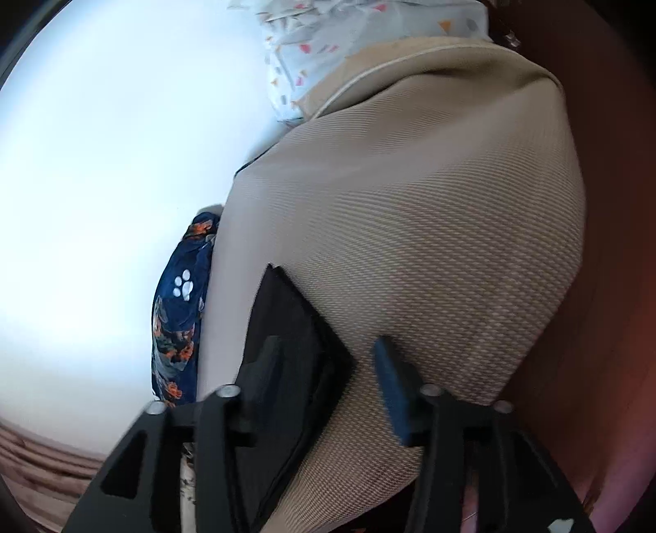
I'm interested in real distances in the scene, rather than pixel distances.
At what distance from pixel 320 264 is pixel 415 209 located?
0.262ft

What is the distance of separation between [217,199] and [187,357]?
443 millimetres

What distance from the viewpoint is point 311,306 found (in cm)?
16.7

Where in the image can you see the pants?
[295,328]

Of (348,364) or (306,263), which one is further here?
(306,263)

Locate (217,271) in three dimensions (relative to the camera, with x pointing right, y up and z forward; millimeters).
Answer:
(-224, 15, 488)

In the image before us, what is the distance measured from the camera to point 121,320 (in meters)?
0.603

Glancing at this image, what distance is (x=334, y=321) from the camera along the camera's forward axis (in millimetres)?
153

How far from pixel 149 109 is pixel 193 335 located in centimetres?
62.8

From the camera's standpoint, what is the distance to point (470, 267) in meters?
0.097

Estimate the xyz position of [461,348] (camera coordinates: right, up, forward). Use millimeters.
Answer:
(57, -30, 93)

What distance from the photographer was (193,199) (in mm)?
589

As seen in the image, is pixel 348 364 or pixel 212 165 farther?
pixel 212 165

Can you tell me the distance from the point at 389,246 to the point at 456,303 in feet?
0.160

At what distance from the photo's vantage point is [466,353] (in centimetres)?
9.1

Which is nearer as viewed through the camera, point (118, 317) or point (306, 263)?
point (306, 263)

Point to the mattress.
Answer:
[431, 230]

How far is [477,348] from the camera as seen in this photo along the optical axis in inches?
3.43

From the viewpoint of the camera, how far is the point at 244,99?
1.721 ft

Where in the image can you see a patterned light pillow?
(328, 45)
